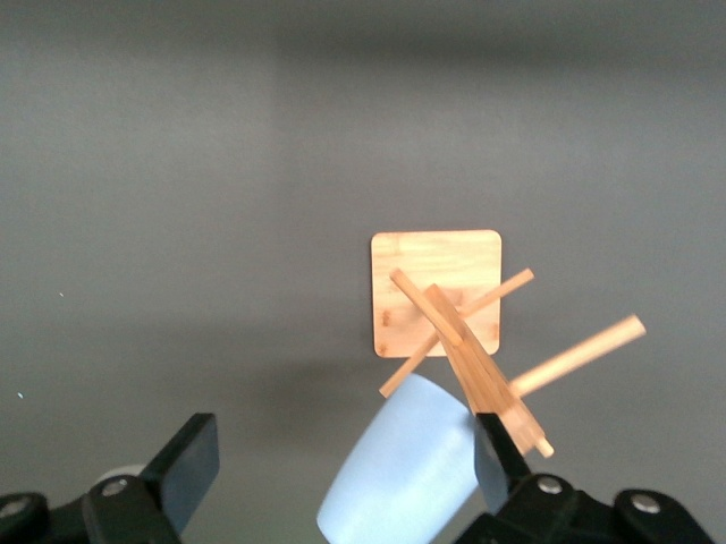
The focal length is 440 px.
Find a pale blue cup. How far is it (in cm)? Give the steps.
Position in the image: (406, 476)
Edges: (356, 445), (454, 513)
Size in pixels = √((454 - 356)² + (513 - 445)²) = 119 px
Actual size ≈ 7.0 cm
Distance = focal length · actual size / size in pixels = 440 · 7.0 / 119 = 25.9 cm
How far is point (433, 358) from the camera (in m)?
0.583
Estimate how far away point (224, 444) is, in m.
0.600
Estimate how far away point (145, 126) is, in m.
0.538
